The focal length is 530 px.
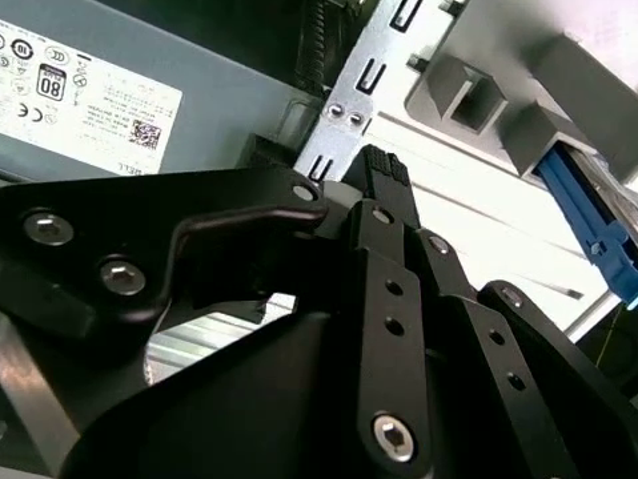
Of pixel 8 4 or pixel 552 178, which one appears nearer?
pixel 8 4

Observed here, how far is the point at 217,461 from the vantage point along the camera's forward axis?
6.2 centimetres

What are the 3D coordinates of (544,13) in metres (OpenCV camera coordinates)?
(0.138, -0.138, 0.309)

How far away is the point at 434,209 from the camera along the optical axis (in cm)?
40.6

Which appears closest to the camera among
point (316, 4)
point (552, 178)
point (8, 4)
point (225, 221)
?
point (225, 221)

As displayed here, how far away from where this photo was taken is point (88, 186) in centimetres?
8.7

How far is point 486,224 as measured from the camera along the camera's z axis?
0.41 m

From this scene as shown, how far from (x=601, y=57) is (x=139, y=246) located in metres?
0.34

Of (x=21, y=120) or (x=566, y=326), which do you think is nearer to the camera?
(x=21, y=120)

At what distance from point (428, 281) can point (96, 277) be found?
6.8 cm

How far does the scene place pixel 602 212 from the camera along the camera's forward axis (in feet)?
0.90

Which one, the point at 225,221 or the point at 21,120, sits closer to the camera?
the point at 225,221

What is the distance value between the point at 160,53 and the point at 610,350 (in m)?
1.92

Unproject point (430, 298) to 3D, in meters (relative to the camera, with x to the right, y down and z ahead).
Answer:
(0.023, 0.012, 0.109)

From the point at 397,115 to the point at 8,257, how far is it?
31.6cm

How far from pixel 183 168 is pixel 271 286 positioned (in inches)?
4.06

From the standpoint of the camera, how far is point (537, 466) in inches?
2.71

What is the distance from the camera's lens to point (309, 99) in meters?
0.18

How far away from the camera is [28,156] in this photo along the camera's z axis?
0.651ft

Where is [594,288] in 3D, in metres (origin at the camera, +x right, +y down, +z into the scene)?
(0.244, 0.043, 0.457)

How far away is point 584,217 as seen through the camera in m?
0.28

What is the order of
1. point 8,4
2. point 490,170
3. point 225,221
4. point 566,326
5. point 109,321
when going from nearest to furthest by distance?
1. point 109,321
2. point 225,221
3. point 8,4
4. point 490,170
5. point 566,326

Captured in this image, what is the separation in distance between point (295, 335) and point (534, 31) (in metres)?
0.30
